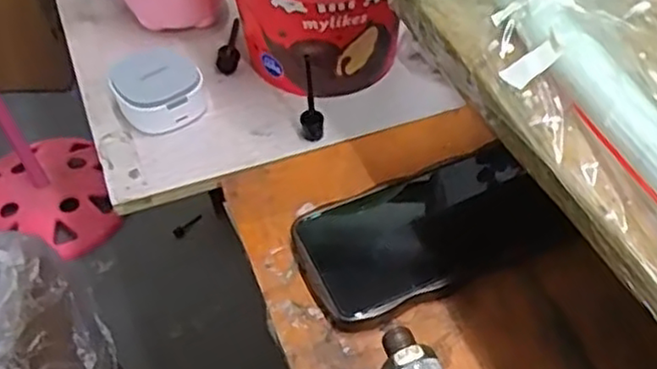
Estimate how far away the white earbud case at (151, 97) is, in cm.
45.1
